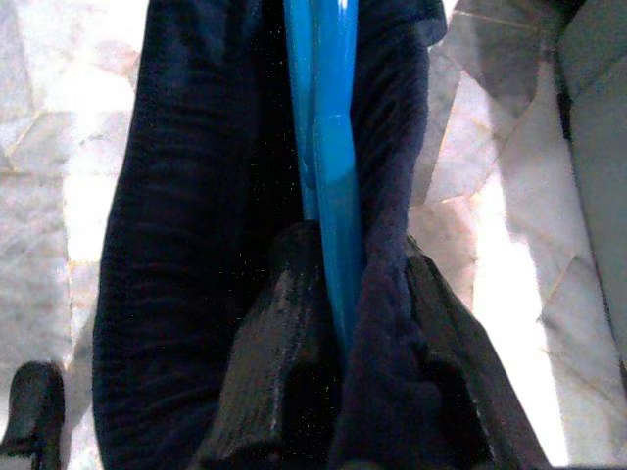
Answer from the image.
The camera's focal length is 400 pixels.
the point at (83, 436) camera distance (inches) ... 24.1
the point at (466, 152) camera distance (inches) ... 33.1
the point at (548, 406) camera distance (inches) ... 29.8
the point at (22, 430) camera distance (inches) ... 21.9
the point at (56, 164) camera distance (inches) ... 27.5
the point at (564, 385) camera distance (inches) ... 30.4
